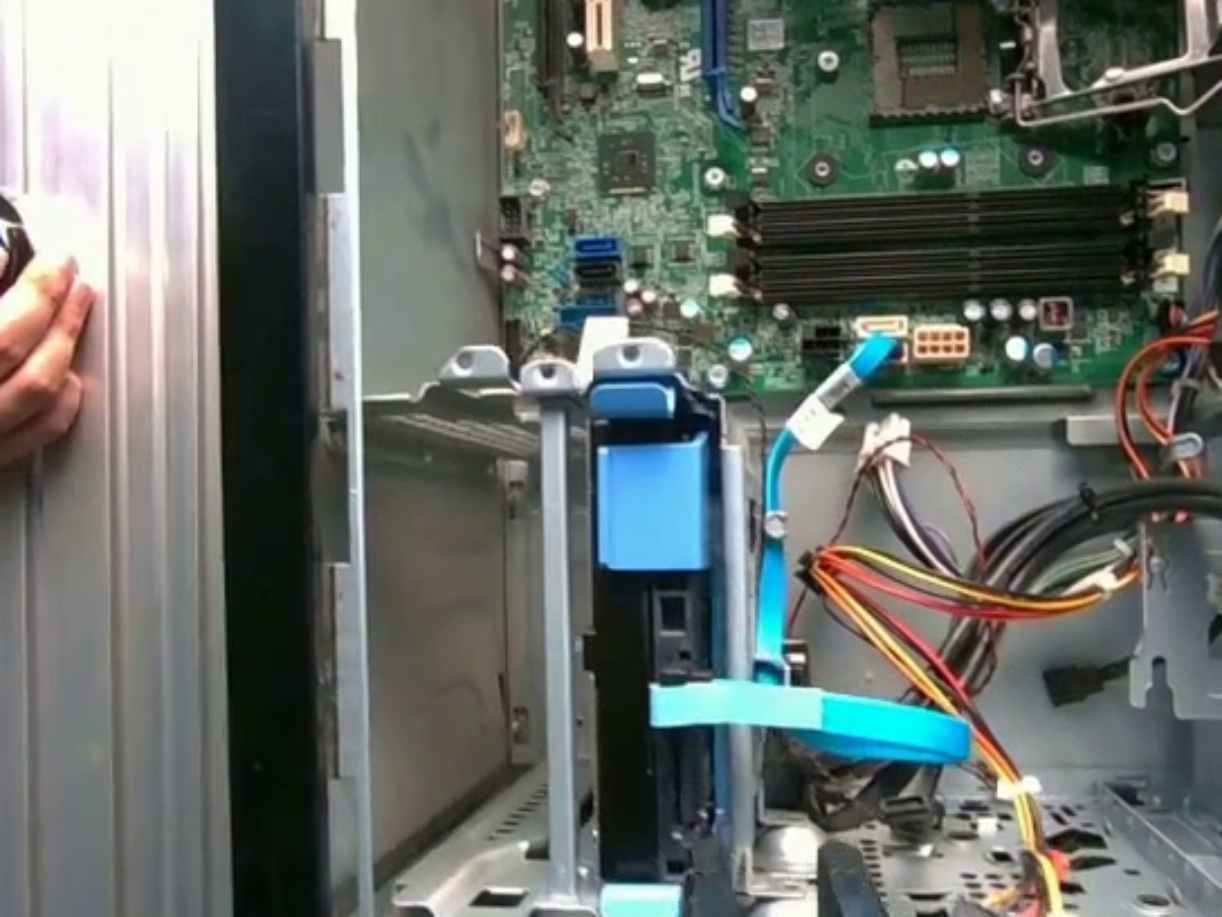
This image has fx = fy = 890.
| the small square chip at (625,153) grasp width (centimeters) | 2.1 |
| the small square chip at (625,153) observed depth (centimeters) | 32.7 |
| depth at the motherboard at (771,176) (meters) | 0.323 |
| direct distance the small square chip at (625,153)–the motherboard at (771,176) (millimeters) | 55 |
